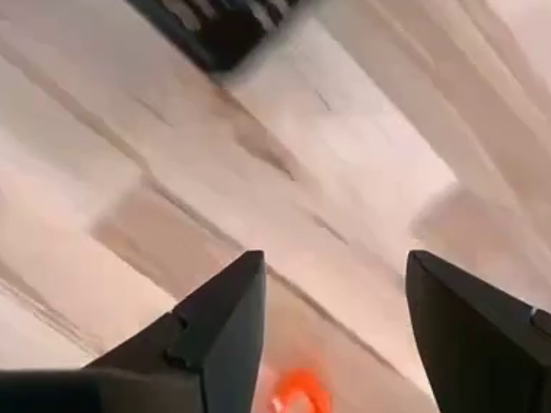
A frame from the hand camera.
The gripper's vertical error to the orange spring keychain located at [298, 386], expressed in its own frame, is 12.7cm down.
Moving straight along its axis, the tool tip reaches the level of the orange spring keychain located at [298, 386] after 9.9cm.
